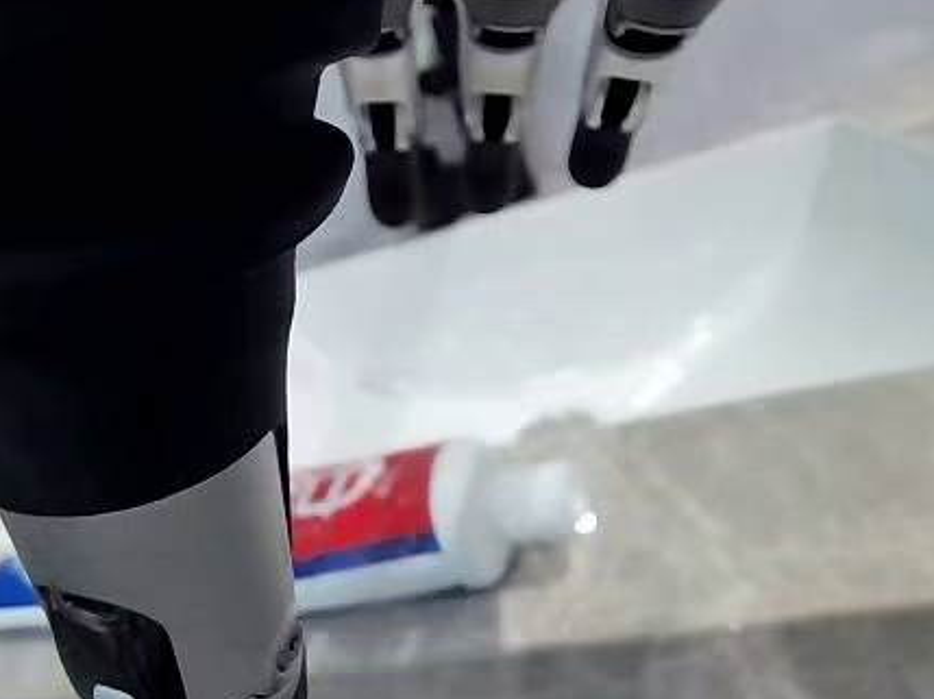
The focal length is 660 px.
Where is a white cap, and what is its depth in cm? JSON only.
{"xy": [541, 506], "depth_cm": 14.8}
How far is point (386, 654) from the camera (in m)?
0.131
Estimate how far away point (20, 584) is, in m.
0.200
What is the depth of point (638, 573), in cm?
12.6
